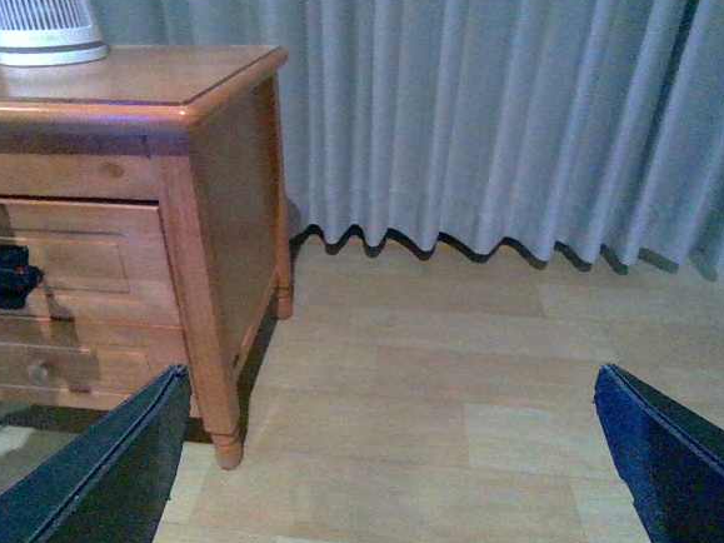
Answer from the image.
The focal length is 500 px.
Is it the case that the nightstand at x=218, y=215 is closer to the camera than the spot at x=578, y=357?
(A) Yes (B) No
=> A
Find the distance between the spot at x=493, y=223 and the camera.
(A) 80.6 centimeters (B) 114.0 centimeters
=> B
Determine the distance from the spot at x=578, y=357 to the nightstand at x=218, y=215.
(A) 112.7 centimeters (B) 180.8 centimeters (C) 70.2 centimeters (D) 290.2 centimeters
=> C
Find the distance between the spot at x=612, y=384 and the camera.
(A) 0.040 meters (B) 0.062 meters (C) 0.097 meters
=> C
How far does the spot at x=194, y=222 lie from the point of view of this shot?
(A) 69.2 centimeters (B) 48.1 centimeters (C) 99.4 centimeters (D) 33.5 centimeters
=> B
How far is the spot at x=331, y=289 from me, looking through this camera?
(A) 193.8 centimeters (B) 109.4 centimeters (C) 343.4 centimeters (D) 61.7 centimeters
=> B
